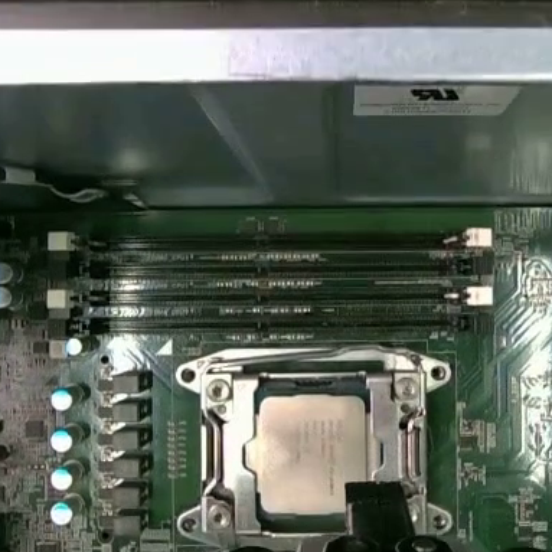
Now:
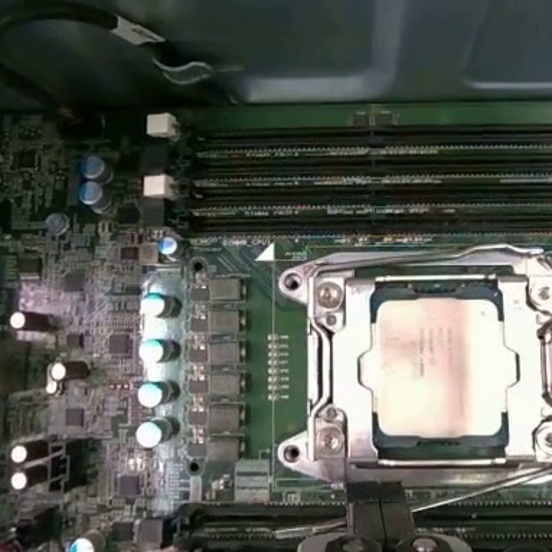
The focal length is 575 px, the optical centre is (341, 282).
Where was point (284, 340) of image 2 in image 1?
[182, 426]
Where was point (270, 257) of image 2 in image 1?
[168, 351]
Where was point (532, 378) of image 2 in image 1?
[394, 462]
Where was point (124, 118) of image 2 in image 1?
[31, 224]
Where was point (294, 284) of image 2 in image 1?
[190, 377]
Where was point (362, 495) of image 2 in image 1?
on the gripper
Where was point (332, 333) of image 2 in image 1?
[222, 422]
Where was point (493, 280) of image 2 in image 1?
[363, 377]
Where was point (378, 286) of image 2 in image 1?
[262, 381]
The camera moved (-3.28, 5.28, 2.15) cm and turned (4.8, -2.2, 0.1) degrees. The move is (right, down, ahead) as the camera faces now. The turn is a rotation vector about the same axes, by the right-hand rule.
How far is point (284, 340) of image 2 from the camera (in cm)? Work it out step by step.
Match in image 1: (182, 426)
Lens distortion: small
Without the rotation = (182, 426) rotated by (-4.8, 2.2, -0.1) degrees = (202, 477)
Parallax in y = 477 - 340 = 137 px
Pixels from centre = 477 - 282 = 195 px
Depth = (focal length * move down - pixels from centre * move ahead) / parallax = (575 * 5.28 - 195 * 2.15) / 137 = (3036 - 419.25) / 137 = 2616.75 / 137 = 19.1 cm
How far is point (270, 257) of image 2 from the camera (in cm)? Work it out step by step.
Match in image 1: (168, 351)
Lens distortion: small
Without the rotation = (168, 351) rotated by (-4.8, 2.2, -0.1) degrees = (190, 400)
Parallax in y = 400 - 257 = 143 px
Pixels from centre = 400 - 282 = 118 px
Depth = (focal length * move down - pixels from centre * move ahead) / parallax = (575 * 5.28 - 118 * 2.15) / 143 = (3036 - 253.7) / 143 = 2782.3 / 143 = 19.5 cm
